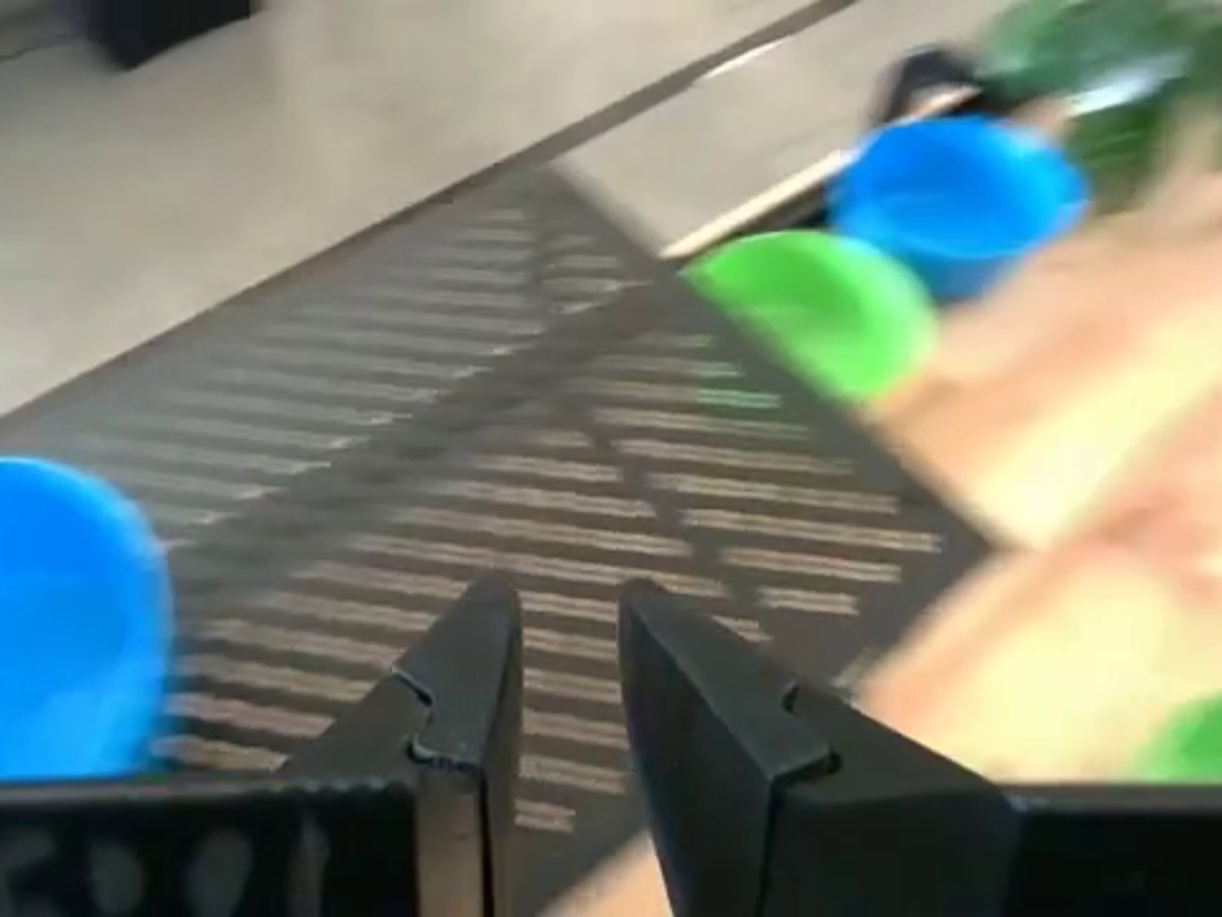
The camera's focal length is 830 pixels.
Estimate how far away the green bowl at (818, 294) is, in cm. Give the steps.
Physical size: about 11.5 cm
Edge pixels: (747, 238), (913, 368)
Size in the image = sqrt((913 - 747)^2 + (368 - 238)^2) = 211 px
Distance = focal length * physical size / size in the image = 830 * 11.5 / 211 = 45.2 cm
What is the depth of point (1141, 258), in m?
0.479
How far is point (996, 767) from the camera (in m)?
0.338
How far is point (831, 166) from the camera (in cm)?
52.5
